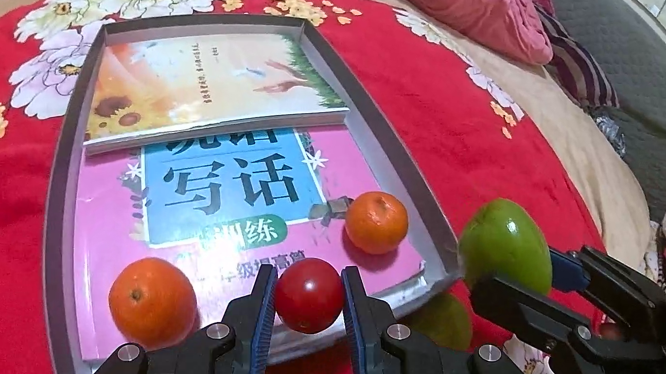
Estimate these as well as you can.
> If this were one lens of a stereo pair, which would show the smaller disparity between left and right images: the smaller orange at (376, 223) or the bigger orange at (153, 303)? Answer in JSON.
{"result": "the smaller orange"}
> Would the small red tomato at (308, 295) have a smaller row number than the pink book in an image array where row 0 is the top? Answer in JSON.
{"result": "no"}
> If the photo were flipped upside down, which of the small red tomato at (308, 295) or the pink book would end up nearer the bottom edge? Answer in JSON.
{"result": "the pink book"}
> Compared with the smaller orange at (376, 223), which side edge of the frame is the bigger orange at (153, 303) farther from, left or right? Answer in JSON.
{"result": "right"}
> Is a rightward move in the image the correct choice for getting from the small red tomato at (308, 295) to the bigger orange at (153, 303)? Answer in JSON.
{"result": "no"}
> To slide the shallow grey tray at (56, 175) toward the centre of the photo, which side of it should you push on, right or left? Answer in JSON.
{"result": "left"}
